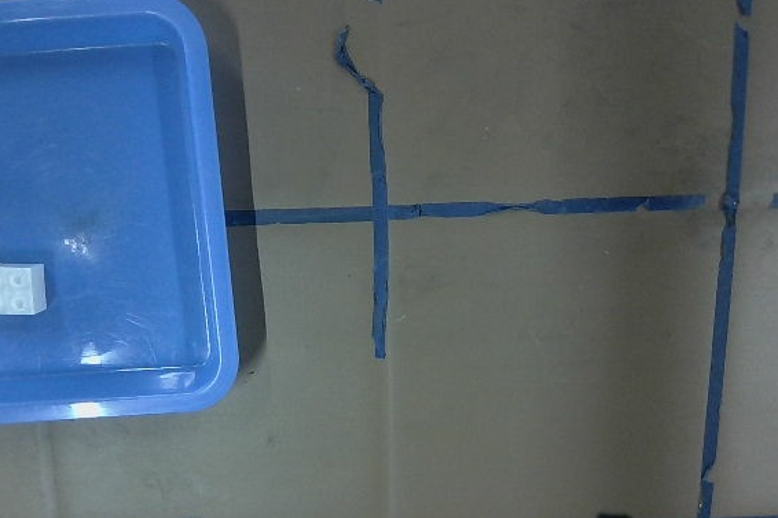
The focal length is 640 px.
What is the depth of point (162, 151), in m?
0.42
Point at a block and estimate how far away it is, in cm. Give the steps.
Pixel: (14, 286)
Edge pixels: (14, 264), (14, 313)
Size in pixels = 313 - 264 = 49 px
Real size ≈ 3.3 cm
Distance = focal length * real size / size in pixels = 640 * 3.3 / 49 = 43.1 cm
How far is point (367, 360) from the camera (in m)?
0.45
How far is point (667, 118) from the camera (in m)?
0.42
